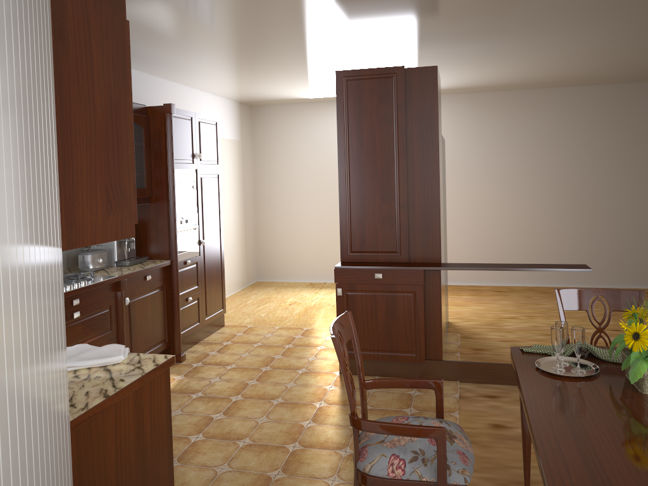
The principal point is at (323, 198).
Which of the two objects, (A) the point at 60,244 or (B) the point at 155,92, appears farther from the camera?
(B) the point at 155,92

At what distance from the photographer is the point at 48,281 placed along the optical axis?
45.4 inches

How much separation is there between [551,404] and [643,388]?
0.30m

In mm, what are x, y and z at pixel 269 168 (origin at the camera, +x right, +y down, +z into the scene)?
(-753, -421, 7784)

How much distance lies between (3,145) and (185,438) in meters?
2.71

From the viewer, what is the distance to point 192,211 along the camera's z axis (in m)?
4.83

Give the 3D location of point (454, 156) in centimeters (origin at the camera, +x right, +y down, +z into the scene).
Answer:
(168, -53, 717)

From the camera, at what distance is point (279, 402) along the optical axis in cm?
357

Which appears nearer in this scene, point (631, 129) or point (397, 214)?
point (397, 214)

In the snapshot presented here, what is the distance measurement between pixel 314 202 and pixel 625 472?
21.3 feet

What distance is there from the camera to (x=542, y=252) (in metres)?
6.97

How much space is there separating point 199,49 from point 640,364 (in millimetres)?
3677

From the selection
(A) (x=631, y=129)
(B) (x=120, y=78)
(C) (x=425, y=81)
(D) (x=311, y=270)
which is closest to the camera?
(B) (x=120, y=78)

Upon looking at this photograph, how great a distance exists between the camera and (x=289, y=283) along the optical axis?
25.1ft

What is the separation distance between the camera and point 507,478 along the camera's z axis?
8.62 ft

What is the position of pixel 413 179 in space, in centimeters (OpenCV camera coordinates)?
(64, -13, 399)

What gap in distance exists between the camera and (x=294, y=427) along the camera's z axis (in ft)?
10.5

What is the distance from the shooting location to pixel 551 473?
125 cm

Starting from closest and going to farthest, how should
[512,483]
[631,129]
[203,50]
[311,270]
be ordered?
1. [512,483]
2. [203,50]
3. [631,129]
4. [311,270]

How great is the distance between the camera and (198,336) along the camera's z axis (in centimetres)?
493

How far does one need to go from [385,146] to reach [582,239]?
13.2ft

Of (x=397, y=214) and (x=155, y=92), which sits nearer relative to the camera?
(x=397, y=214)

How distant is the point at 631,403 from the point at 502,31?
3037 mm
